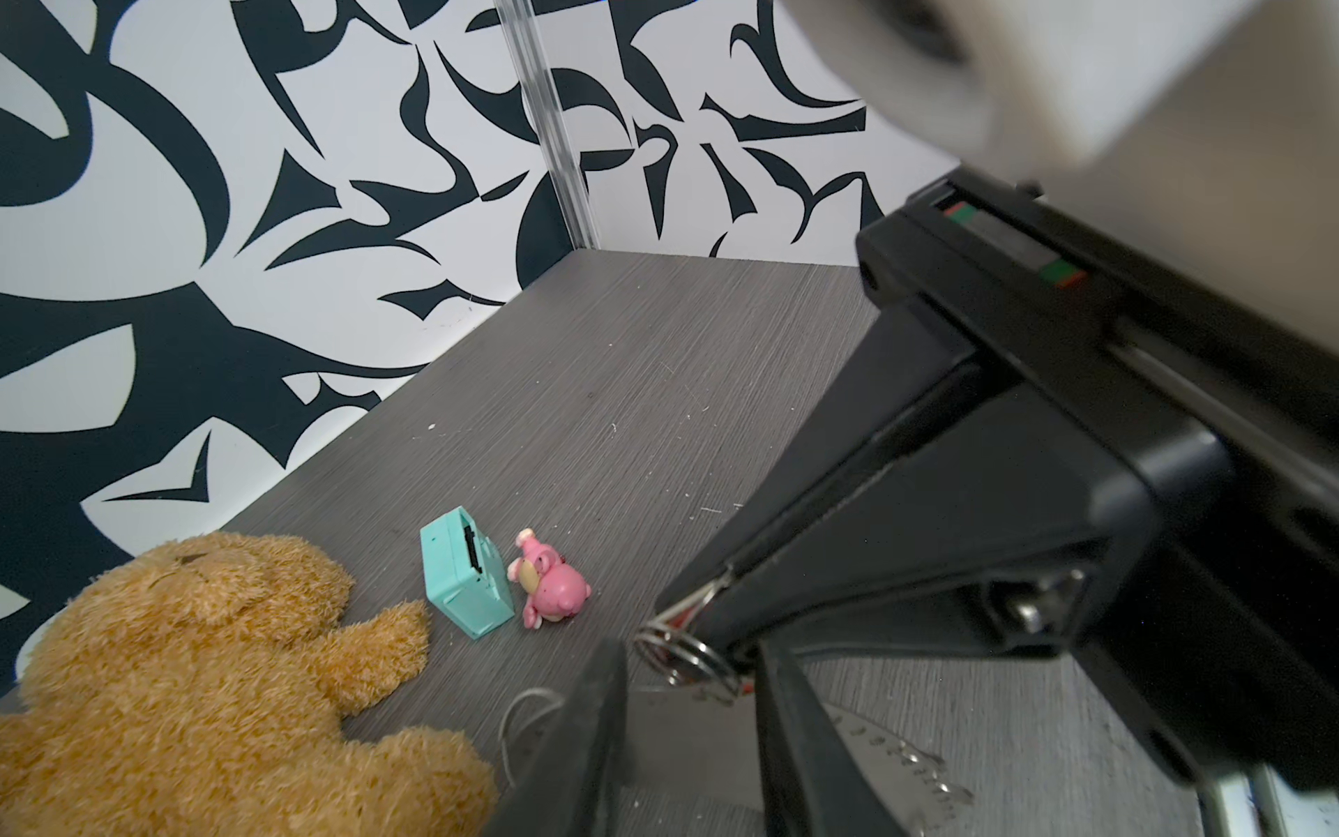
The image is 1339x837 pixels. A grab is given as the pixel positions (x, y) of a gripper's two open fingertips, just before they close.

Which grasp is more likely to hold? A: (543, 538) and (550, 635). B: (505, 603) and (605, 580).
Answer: A

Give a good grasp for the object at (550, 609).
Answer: [[545, 649], [556, 527]]

